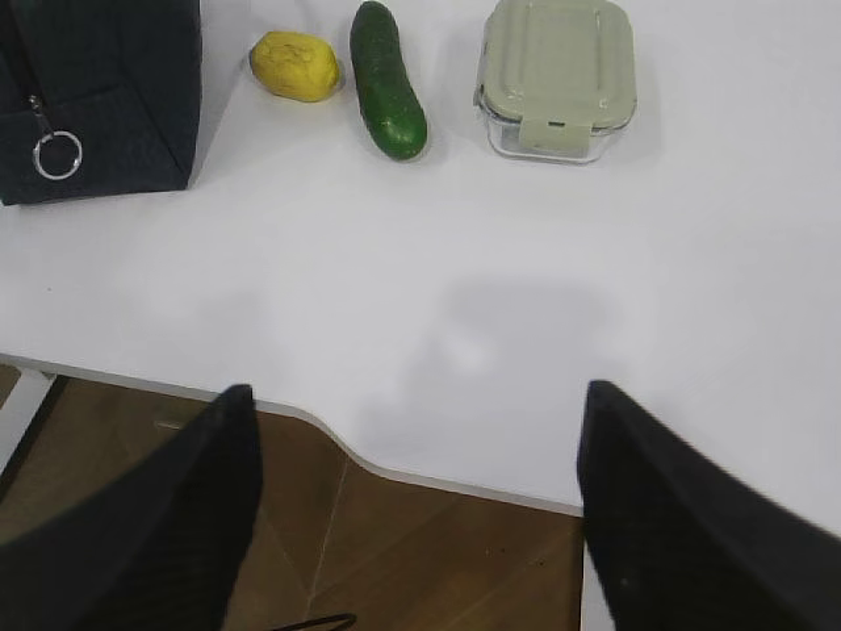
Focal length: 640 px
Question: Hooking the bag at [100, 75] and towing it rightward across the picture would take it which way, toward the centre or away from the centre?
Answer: toward the centre

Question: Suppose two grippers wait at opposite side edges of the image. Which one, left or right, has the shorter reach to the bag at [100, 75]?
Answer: left

